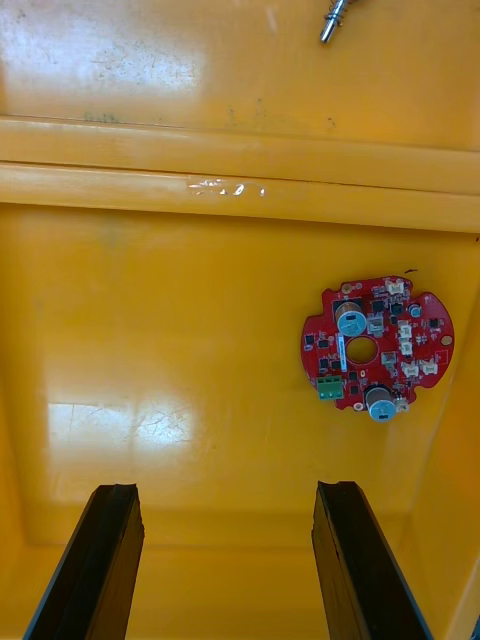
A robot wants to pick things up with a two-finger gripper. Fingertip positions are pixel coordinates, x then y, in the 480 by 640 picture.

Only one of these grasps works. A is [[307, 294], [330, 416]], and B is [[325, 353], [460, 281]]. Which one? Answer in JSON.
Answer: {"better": "A", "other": "slips"}

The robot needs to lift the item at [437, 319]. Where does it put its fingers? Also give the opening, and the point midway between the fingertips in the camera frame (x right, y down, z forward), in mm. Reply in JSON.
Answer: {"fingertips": [[320, 306], [459, 329]], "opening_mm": 90, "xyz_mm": [98, 5, 239]}

